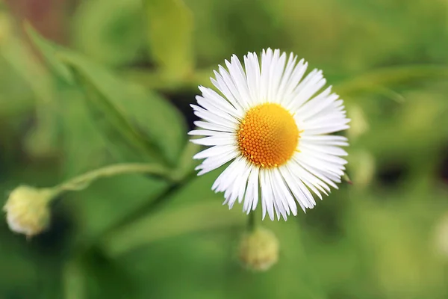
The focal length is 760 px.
### Tell me if the green stem at pixel (113, 172) is nearer to the camera than 20 cm.
Yes

### Please verify whether the lens is less than 20 cm from the small round bud at pixel (259, 250).
Yes

### Quick one: depth of the yellow disc floret?
About 8.3 cm

### For this image, determine the depth of the white daisy flower.
About 8.3 cm

### What's the z-distance of the green leaf at pixel (124, 108) from the camera?
About 10.3 cm

### what is distance of point (244, 131) to the camera
About 8.4 cm

